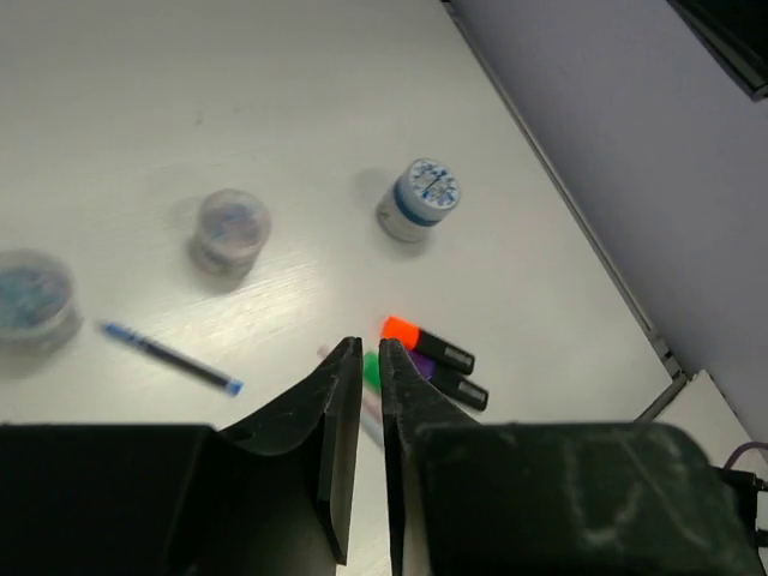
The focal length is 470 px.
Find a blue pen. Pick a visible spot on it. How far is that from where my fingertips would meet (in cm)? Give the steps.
Where the fingertips would meet: pixel (368, 346), depth ≈ 14.9 cm
Blue pen: pixel (115, 330), depth ≈ 36.0 cm
Ahead = object depth − fingertip depth = 36.0 − 14.9 = 21.1 cm
Right of the fingertips ≈ -20.4 cm
Down from the fingertips ≈ 1.1 cm
Total distance = √(ahead² + right² + down²) = √(21.1² + (-20.4)² + 1.1²) = 29.4 cm
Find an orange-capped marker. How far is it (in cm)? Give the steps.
Position in the image: (414, 339)
Opposite edges: (384, 325), (473, 365)
Size in pixels = √((473 − 384)² + (365 − 325)²) = 98 px
True size ≈ 10.3 cm
Depth = focal length × true size ÷ size in pixels = 470 × 10.3 ÷ 98 = 49.4 cm
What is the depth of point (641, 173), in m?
0.646
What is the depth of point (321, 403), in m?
0.090
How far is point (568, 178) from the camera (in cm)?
72.8
